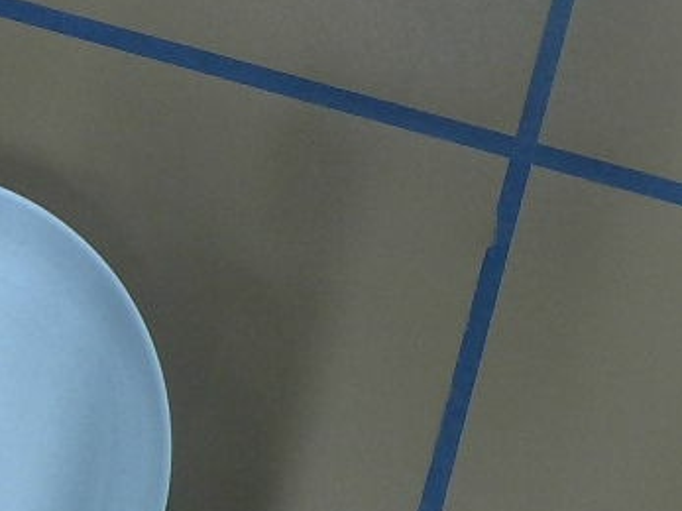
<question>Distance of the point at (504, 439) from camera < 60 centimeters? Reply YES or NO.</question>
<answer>YES</answer>
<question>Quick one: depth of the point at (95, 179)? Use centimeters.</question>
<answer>40.7</answer>
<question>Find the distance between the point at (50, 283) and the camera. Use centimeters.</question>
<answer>39.6</answer>
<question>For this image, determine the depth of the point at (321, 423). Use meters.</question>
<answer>0.400</answer>
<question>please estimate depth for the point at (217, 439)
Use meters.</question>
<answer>0.402</answer>
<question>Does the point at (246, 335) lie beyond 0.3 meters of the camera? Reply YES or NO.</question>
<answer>YES</answer>
